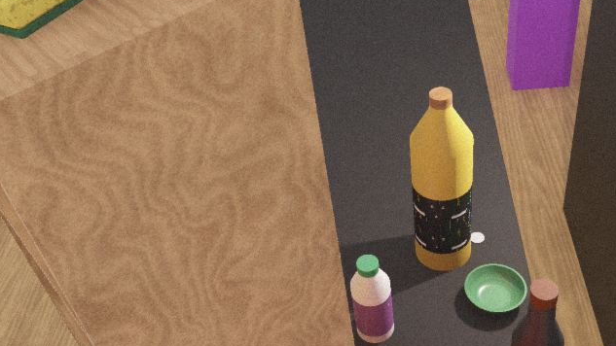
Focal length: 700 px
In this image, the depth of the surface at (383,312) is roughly 98 cm.
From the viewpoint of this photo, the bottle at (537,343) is 80 cm away.
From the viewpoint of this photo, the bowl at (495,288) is 106 cm away.
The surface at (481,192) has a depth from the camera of 122 cm.
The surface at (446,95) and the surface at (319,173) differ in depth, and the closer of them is the surface at (319,173).
